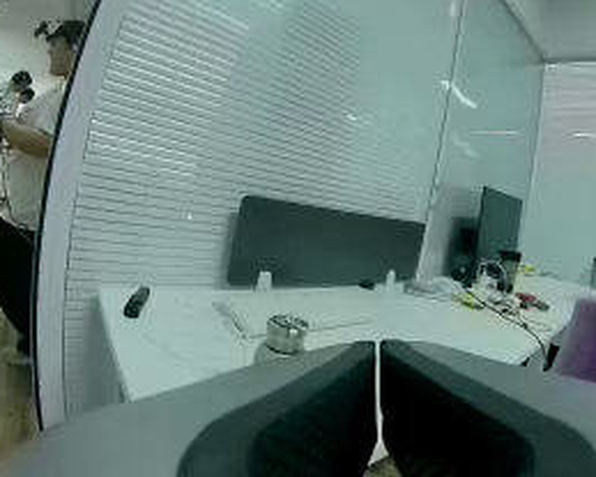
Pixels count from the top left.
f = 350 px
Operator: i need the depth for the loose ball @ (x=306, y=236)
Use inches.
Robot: Loose ball not found
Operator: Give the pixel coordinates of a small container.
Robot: (x=288, y=332)
